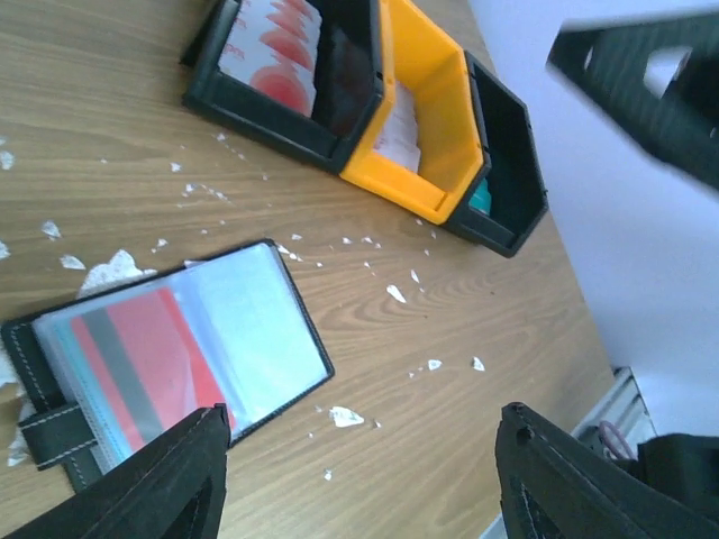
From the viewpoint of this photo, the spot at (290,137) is 300 millimetres away.
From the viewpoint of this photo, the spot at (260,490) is 248 millimetres away.
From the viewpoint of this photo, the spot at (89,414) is 189 millimetres away.
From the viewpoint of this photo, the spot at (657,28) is 124 millimetres away.
